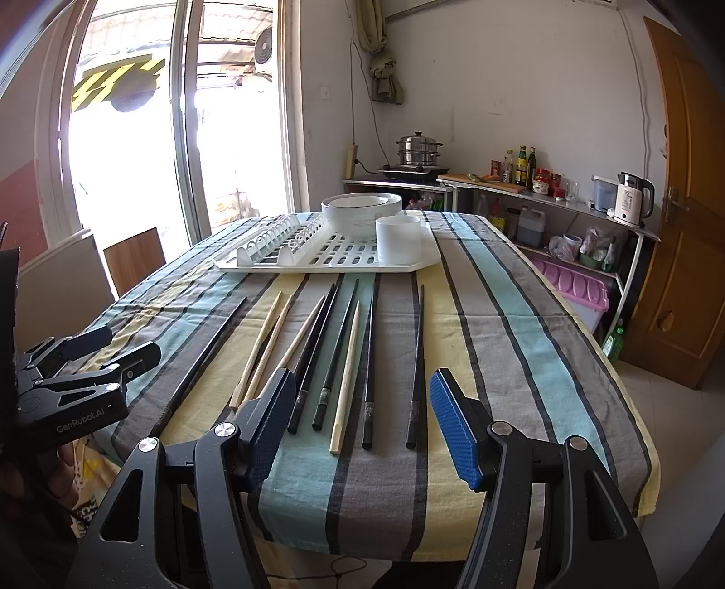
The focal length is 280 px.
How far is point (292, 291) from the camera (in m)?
0.378
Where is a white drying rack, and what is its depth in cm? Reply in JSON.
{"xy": [303, 246], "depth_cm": 47.4}
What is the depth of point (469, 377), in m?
0.229
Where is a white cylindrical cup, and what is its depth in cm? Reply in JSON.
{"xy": [398, 234], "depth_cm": 38.5}
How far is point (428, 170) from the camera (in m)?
1.408
